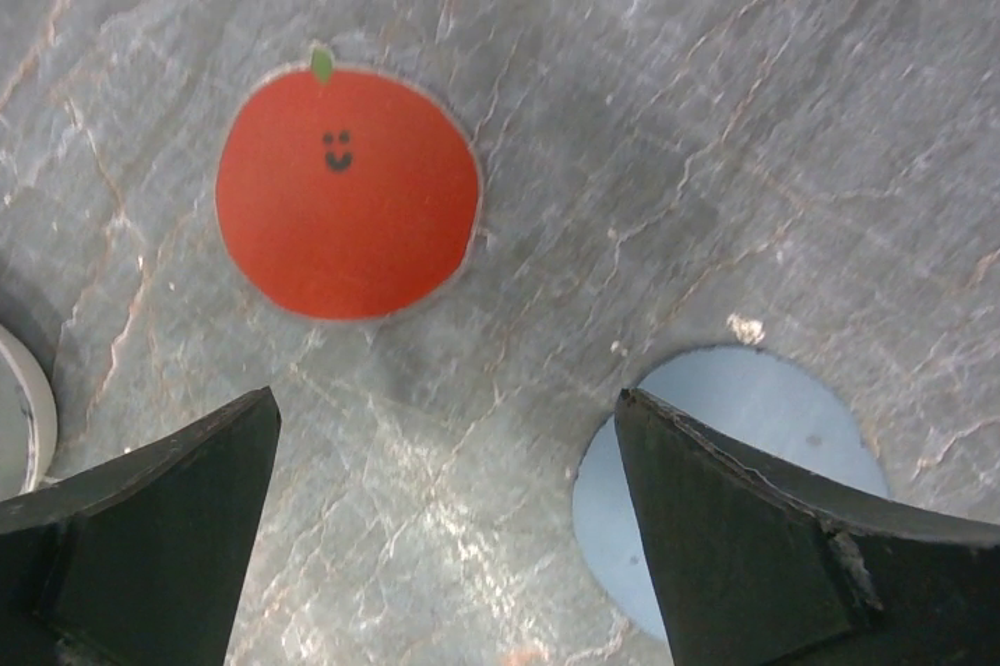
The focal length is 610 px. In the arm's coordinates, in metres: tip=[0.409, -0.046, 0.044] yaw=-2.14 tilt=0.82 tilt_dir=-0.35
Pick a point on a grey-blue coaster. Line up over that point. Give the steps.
Grey-blue coaster: at (747, 393)
Where the gripper would land: (471, 377)
Offset right in the image ≈ 0.077 m
Offset up in the image ≈ 0.000 m
Image right, in the arm's axes = (cos(yaw), sin(yaw)) = (cos(-2.14), sin(-2.14)) = (-0.539, -0.842)
Image up, in the arm's axes = (-sin(yaw), cos(yaw)) = (0.842, -0.539)
Move = offset right * image right + offset up * image up = 0.077 * (-0.539, -0.842) + 0.000 * (0.842, -0.539) = (-0.042, -0.065) m
New position = tip + move = (0.409, -0.046) + (-0.042, -0.065) = (0.367, -0.111) m
Length of the move = sqrt((-0.042)^2 + (-0.065)^2) = 0.077 m
Already lined up (within 0.02 m)? 0.077 >= 0.02, so no
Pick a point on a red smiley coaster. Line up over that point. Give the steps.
Red smiley coaster: at (348, 185)
Where the gripper would land: (471, 377)
Offset right in the image ≈ -0.038 m
Offset up in the image ≈ 0.059 m
Image right, in the arm's axes = (cos(yaw), sin(yaw)) = (cos(-2.14), sin(-2.14)) = (-0.539, -0.842)
Image up, in the arm's axes = (-sin(yaw), cos(yaw)) = (0.842, -0.539)
Move = offset right * image right + offset up * image up = -0.038 * (-0.539, -0.842) + 0.059 * (0.842, -0.539) = (0.070, 0.000) m
New position = tip + move = (0.409, -0.046) + (0.070, 0.000) = (0.479, -0.046) m
Length of the move = sqrt(0.070^2 + 0.000^2) = 0.070 m
Already lined up (within 0.02 m)? 0.070 >= 0.02, so no
